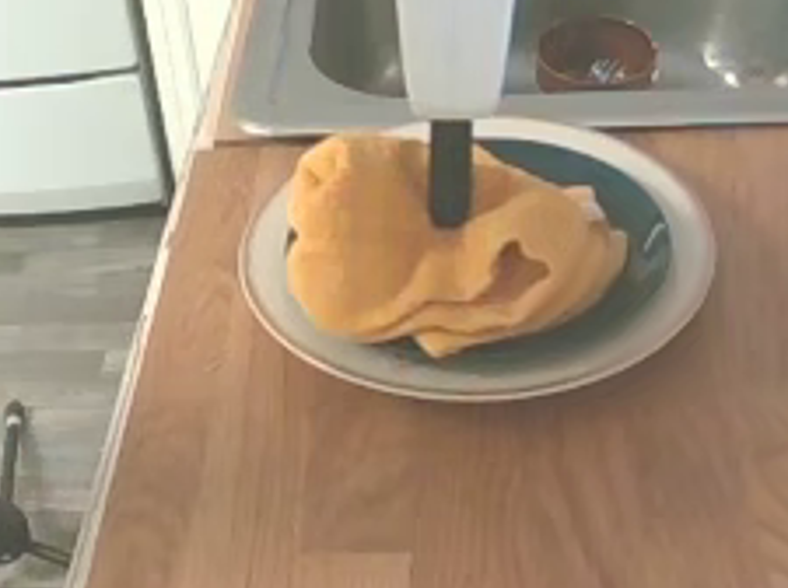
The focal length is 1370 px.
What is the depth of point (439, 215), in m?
0.685
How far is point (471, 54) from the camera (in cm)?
55.1
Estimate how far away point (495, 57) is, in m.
0.550
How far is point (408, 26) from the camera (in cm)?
55.1
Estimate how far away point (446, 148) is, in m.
0.662
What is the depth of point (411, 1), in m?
0.548
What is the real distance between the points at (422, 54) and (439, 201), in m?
0.145
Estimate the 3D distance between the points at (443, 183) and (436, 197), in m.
0.009
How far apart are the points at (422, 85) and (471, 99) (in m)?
0.021
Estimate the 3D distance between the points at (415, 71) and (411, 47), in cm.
1.0
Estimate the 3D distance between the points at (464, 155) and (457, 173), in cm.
1.1
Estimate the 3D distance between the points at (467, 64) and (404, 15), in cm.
3.2
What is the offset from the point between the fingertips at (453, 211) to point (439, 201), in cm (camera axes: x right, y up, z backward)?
-0.8, 0.6, 1.2
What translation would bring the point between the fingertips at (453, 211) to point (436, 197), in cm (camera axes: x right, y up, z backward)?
-1.0, 0.8, 1.3
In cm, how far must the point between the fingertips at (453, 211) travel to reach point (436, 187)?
2.4
